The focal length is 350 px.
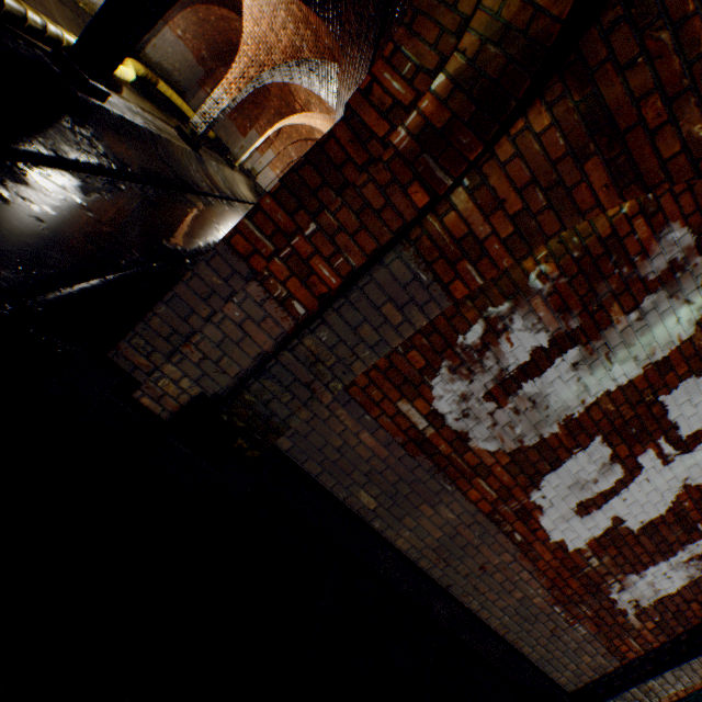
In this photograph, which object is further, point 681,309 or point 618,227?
point 681,309

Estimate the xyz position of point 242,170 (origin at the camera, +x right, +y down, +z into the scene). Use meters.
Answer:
(-5.77, -9.64, 18.75)

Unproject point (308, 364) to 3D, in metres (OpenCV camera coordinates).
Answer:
(-0.26, 0.08, 2.12)

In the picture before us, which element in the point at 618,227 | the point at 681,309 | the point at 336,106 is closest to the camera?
the point at 618,227

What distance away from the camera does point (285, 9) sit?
8.52 metres

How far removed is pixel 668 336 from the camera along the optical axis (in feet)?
7.95

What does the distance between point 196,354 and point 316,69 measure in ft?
35.5

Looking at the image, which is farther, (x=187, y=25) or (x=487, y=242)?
(x=187, y=25)

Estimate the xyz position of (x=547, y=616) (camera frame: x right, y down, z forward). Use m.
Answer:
(1.91, 2.58, 3.41)

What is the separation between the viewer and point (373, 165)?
185 cm

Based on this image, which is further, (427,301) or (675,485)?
(675,485)

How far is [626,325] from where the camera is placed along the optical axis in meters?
2.37

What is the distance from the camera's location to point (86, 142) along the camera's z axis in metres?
5.43

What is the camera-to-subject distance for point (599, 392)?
2.55 m

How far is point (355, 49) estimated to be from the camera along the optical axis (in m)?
6.88

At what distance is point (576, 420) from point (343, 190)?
91.7 inches

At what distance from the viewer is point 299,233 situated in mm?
2088

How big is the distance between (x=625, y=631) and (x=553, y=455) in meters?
2.52

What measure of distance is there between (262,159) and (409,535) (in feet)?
68.3

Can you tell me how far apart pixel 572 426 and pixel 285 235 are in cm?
246

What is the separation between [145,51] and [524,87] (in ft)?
59.9

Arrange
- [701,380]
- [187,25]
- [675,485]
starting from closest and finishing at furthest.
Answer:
[701,380] < [675,485] < [187,25]

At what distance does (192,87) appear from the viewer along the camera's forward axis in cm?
1805
